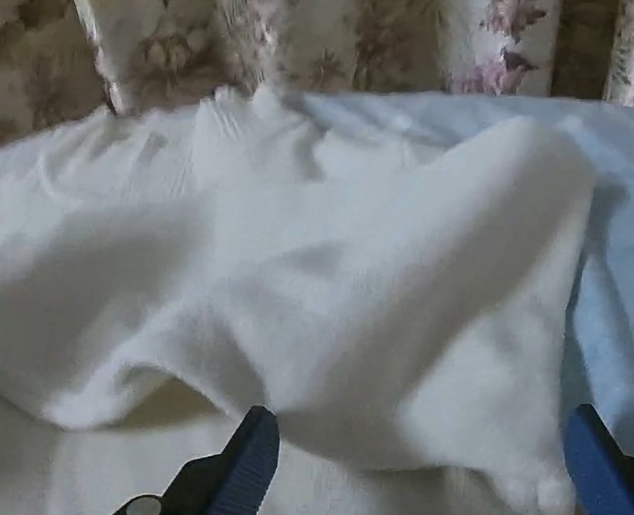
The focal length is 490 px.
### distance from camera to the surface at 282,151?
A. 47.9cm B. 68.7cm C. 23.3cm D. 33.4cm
C. 23.3cm

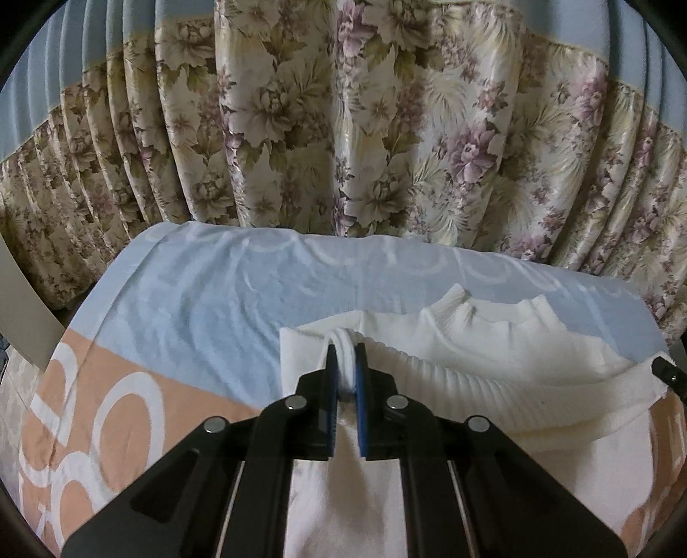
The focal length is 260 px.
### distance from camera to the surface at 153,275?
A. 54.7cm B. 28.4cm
B. 28.4cm

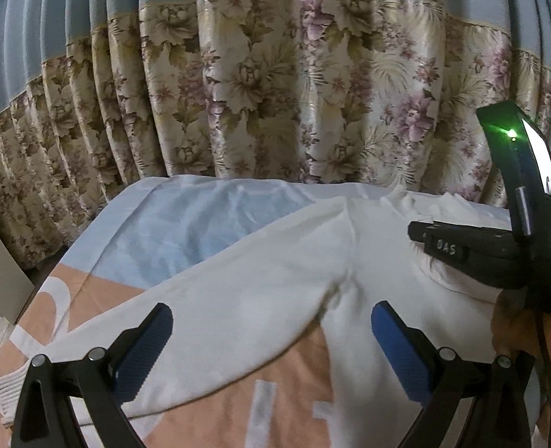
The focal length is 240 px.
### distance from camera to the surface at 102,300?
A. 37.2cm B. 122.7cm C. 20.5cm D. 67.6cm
C. 20.5cm

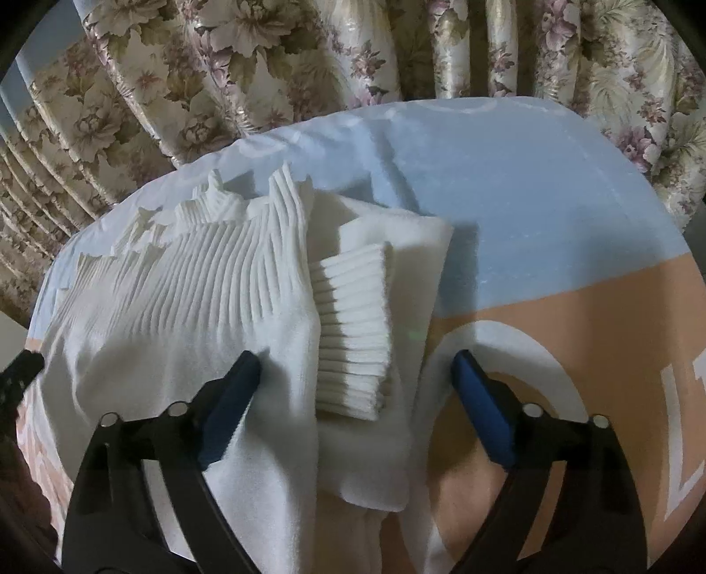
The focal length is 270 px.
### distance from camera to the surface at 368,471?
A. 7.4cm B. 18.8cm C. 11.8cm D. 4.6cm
A. 7.4cm

